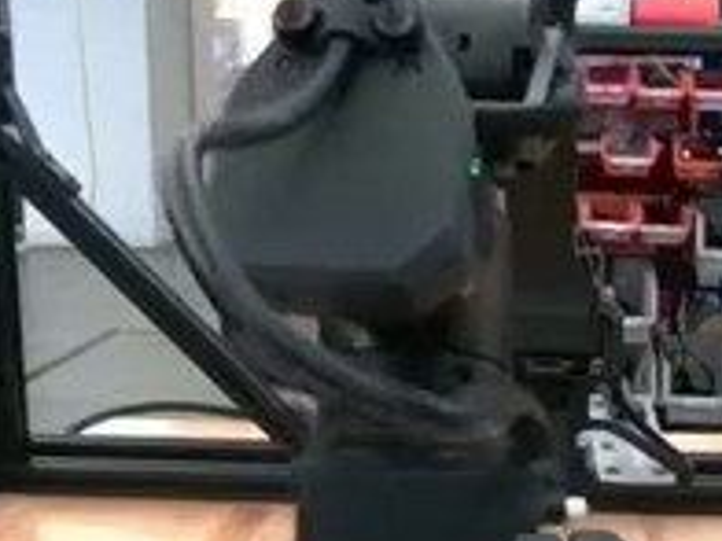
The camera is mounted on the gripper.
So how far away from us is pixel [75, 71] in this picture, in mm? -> 4993 mm
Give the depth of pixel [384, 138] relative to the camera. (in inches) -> 10.5 in
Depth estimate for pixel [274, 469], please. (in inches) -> 30.8 in
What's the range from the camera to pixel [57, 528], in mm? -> 733 mm
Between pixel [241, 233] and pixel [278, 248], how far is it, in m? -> 0.009 m
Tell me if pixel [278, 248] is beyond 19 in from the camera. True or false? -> false
